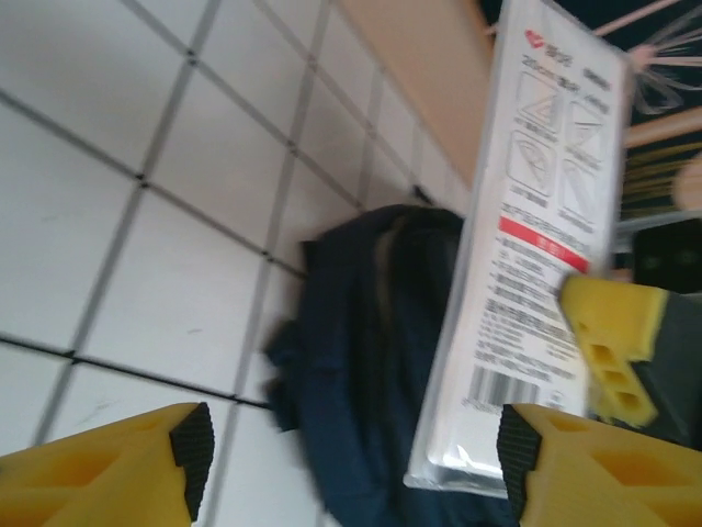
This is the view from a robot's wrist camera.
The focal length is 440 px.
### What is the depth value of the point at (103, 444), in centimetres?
The depth is 7.1 centimetres.

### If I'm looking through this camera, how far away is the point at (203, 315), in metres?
0.260 metres, roughly.

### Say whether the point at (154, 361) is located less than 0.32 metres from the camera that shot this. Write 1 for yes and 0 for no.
1

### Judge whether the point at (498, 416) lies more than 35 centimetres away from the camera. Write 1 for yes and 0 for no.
0

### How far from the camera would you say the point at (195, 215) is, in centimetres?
26.7 centimetres from the camera.

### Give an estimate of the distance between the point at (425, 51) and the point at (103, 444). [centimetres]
It comes to 55.5 centimetres.

